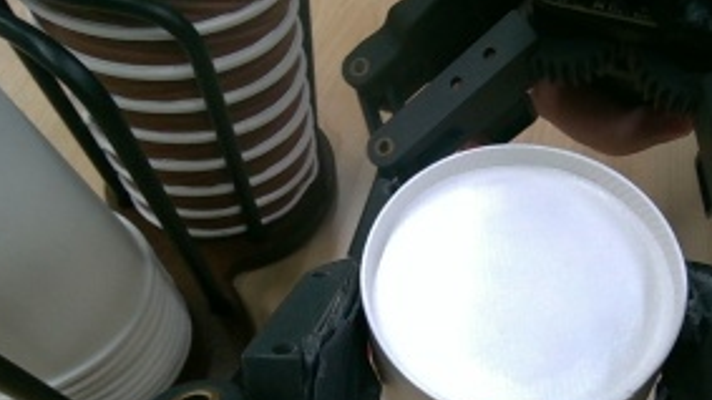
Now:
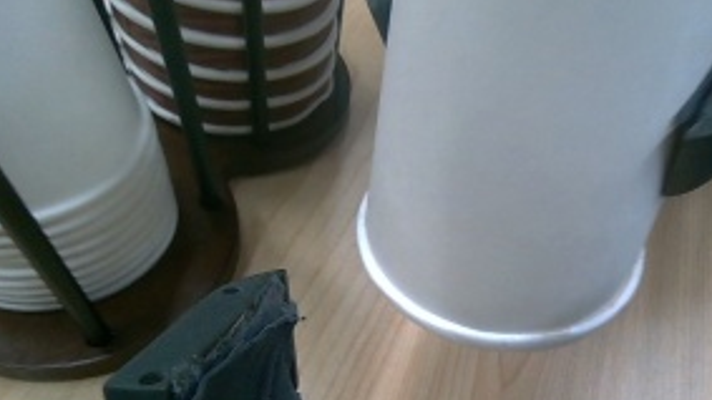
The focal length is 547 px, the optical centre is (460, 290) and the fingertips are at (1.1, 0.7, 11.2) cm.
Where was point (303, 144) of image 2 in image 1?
[297, 229]
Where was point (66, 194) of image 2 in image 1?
[87, 355]
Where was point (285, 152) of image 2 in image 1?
[281, 239]
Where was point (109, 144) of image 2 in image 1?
[118, 300]
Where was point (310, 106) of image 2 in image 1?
[298, 193]
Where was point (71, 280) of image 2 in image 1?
out of view
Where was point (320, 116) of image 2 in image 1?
[310, 198]
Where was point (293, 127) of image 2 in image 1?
[285, 215]
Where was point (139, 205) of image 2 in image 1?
[155, 335]
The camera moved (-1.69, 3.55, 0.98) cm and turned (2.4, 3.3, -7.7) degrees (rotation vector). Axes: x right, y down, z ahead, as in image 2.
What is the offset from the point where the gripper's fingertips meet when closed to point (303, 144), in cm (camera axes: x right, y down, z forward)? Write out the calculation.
In image 1: (297, 229)
Lens distortion: small
Corrected for the turn = (297, 229) rotated by (-2.4, -3.3, 7.7) degrees = (271, 227)
Disparity in y = 227 - 144 = 83 px
Pixels from centre = 227 - 290 = -63 px
Depth = (focal length * move down - pixels from centre * move ahead) / disparity = (547 * 3.55 - (-63) * 0.98) / 83 = (1941.85 - (-61.74)) / 83 = 2003.59 / 83 = 24.1 cm
Right of the camera = (x - centre x) * depth / focal length = (303 - 460) * 24.1 / 547 = -6.9 cm
Down from the camera = (y - centre y) * depth / focal length = (144 - 290) * 24.1 / 547 = -6.4 cm
From the fingertips = (right, down, depth) - fingertips = (-6.9, -6.4, 24.1) - (1.1, 0.7, 11.2) = (-8.0, -7.1, 12.9) cm
Is that point where the fingertips would close? no
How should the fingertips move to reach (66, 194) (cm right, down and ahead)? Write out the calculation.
In image 1: (87, 355)
Lens distortion: small
Corrected for the turn = (87, 355) rotated by (-2.4, -3.3, 7.7) degrees = (30, 326)
Disparity in y = 326 - 194 = 132 px
Pixels from centre = 326 - 290 = 36 px
Depth = (focal length * move down - pixels from centre * move ahead) / disparity = (547 * 3.55 - 36 * 0.98) / 132 = (1941.85 - 35.28) / 132 = 1906.57 / 132 = 14.4 cm
Right of the camera = (x - centre x) * depth / focal length = (66 - 460) * 14.4 / 547 = -10.4 cm
Down from the camera = (y - centre y) * depth / focal length = (194 - 290) * 14.4 / 547 = -2.5 cm
From the fingertips = (right, down, depth) - fingertips = (-10.4, -2.5, 14.4) - (1.1, 0.7, 11.2) = (-11.5, -3.2, 3.2) cm
Is that point where the fingertips would close? no
